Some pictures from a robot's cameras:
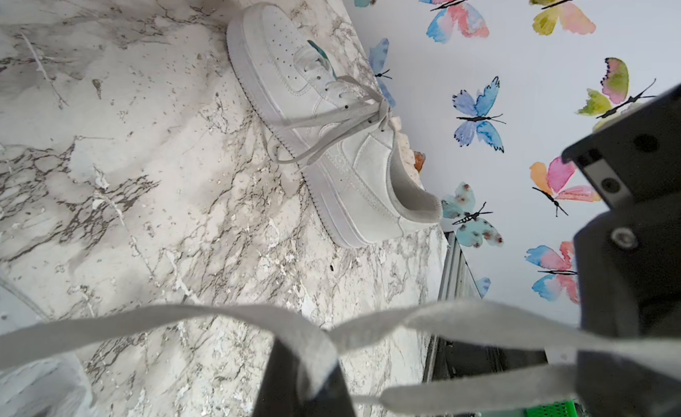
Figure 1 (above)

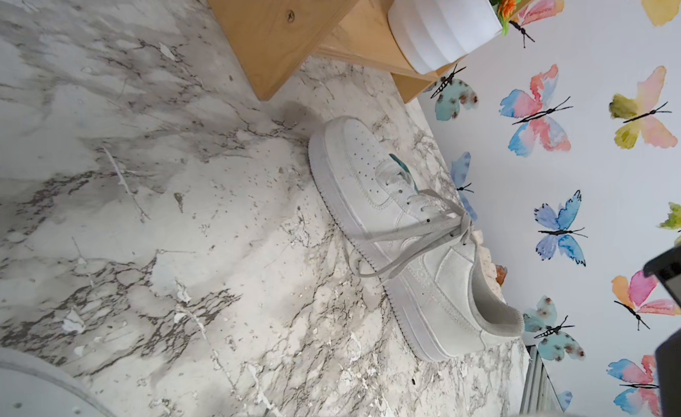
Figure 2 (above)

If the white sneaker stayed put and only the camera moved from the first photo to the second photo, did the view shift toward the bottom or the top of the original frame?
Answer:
the top
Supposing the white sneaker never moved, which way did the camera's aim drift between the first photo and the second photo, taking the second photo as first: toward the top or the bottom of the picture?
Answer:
the bottom
